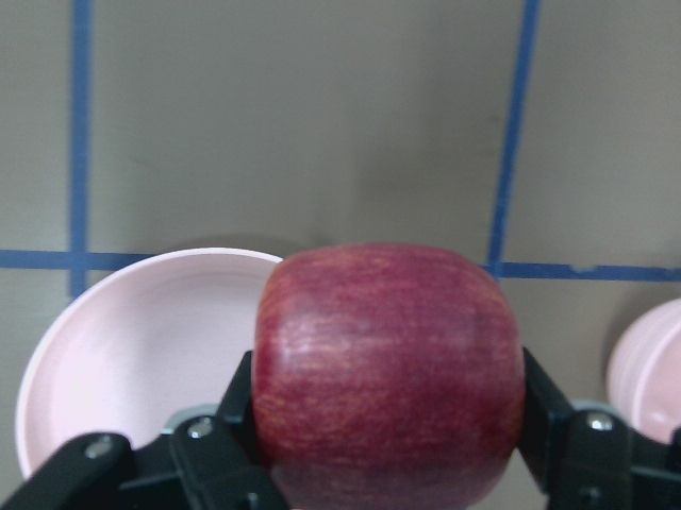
Can you tell how far the apple near (388, 368) is from the camera? Tell me briefly. Approximately 11.3 cm.
Q: distance between the plate near (129, 350) and the spot at (439, 104)? Answer in a sentence. The distance is about 22.4 cm.
What depth does the camera see the plate near (129, 350) at? Tell me briefly. 27.5 cm, roughly.
